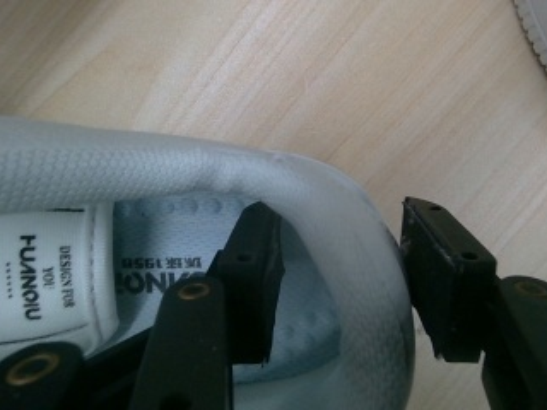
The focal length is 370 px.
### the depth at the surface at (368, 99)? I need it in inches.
5.9

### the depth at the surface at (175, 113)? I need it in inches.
5.9

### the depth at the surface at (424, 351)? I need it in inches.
6.3

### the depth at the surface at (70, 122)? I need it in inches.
6.0

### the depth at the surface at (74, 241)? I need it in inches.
3.8

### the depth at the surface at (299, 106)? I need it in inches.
5.9

